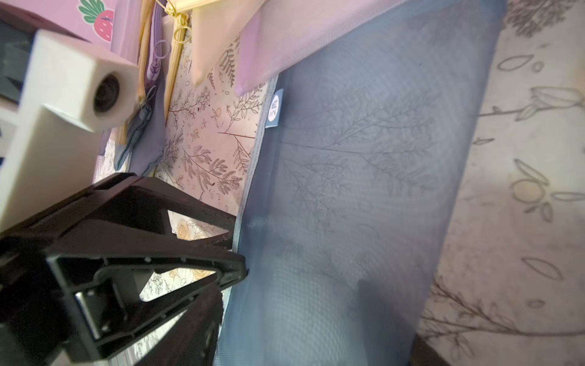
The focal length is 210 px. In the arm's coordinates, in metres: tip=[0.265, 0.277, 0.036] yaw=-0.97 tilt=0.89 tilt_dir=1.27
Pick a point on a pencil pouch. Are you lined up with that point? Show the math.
Pencil pouch: pixel (363, 189)
Spot straight below the gripper: (318, 283)
Offset right in the image ≈ 0.029 m
Offset up in the image ≈ 0.047 m
Image right, in the arm's axes = (cos(yaw), sin(yaw)) = (cos(-0.97), sin(-0.97)) = (0.565, -0.825)
Image up, in the arm's axes = (-sin(yaw), cos(yaw)) = (0.825, 0.565)
Move = offset right · image right + offset up · image up = 0.029 · (0.565, -0.825) + 0.047 · (0.825, 0.565) = (0.055, 0.003) m
Goal = tip + move = (0.265, 0.277) + (0.055, 0.003) = (0.320, 0.280) m
Length of the move = √(0.055² + 0.003²) = 0.055 m
Lined up (within 0.02 m)? 0.055 ≥ 0.02, so no
